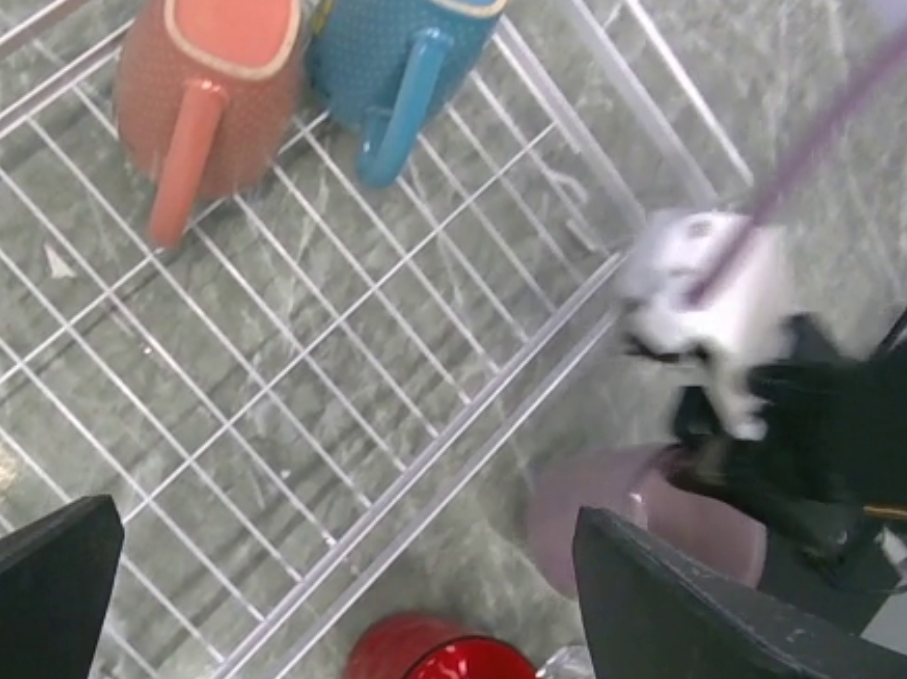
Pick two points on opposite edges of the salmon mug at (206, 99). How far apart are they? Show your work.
True size ≈ 7.4 cm
Edges: (119, 60), (284, 135)
Size in the image = sqrt((284 - 119)^2 + (135 - 60)^2) = 181 px
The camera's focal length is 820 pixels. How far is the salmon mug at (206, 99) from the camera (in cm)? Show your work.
Distance = focal length * true size / size in the image = 820 * 7.4 / 181 = 33.5 cm
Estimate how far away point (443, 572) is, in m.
0.48
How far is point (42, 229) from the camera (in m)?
0.42
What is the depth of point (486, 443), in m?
0.49
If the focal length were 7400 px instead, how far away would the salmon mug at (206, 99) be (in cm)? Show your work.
Distance = focal length * true size / size in the image = 7400 * 7.4 / 181 = 302.5 cm
